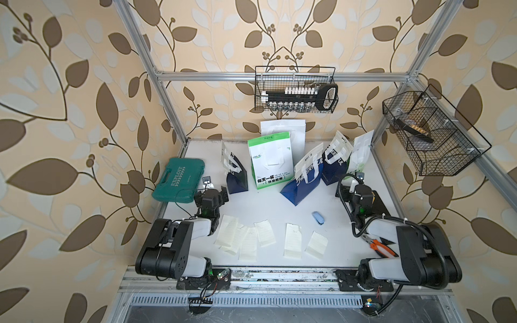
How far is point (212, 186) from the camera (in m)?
0.838
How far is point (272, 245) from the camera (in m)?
0.837
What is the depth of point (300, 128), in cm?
99.8
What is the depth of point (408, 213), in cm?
96.2
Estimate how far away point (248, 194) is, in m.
1.012
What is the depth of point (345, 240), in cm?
85.1
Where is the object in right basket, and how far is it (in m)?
(411, 126), 0.760 m
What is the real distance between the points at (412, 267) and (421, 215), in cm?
55.9
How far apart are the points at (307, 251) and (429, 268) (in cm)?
45.7
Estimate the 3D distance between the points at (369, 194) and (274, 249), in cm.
43.7
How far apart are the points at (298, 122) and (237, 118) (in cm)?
37.2
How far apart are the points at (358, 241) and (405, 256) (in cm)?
40.5
